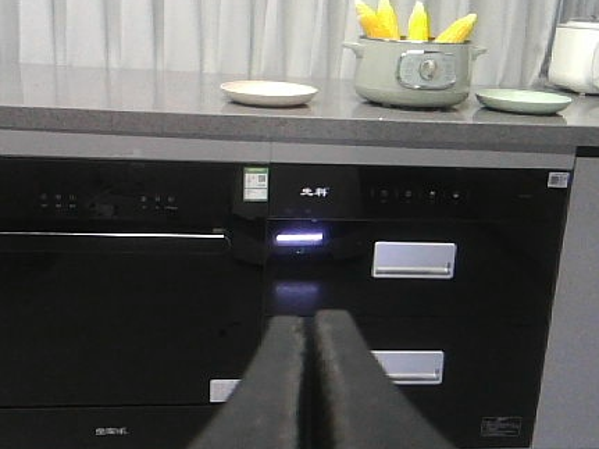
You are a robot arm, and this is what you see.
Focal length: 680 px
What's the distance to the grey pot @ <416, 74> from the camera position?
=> It's about 1.296 m away.
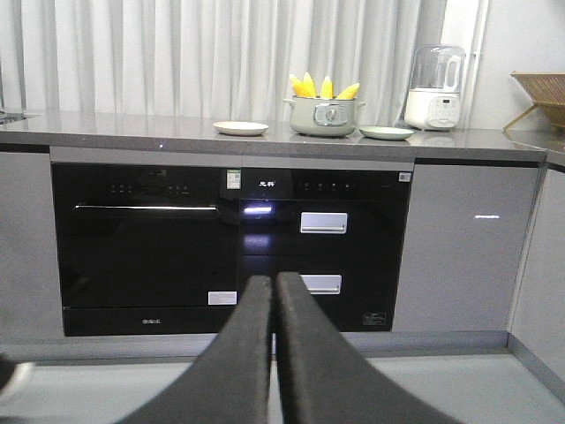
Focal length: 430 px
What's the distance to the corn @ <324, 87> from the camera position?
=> It's about 1.675 m away.
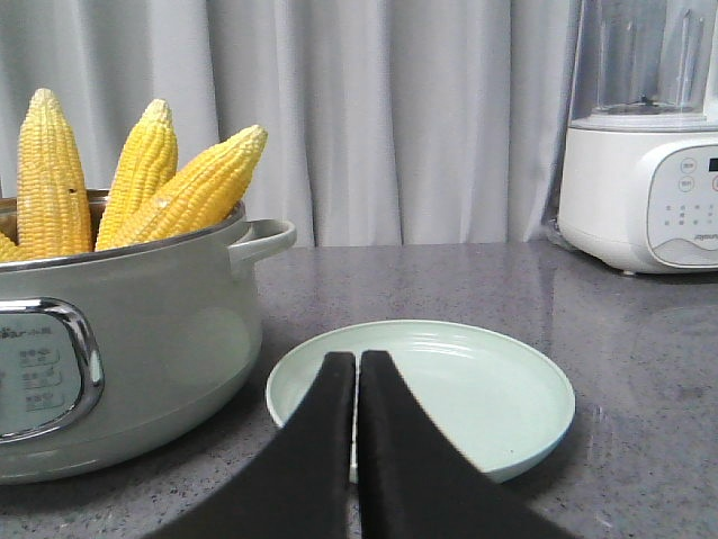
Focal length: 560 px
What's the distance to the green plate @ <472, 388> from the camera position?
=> It's about 0.395 m away.
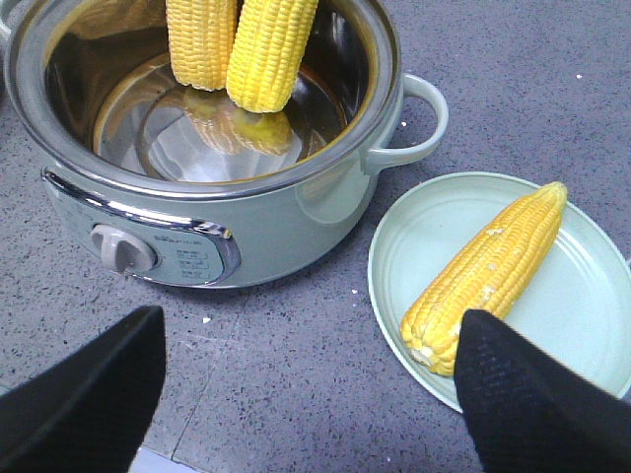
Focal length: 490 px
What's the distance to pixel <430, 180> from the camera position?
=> It's about 0.397 m away.
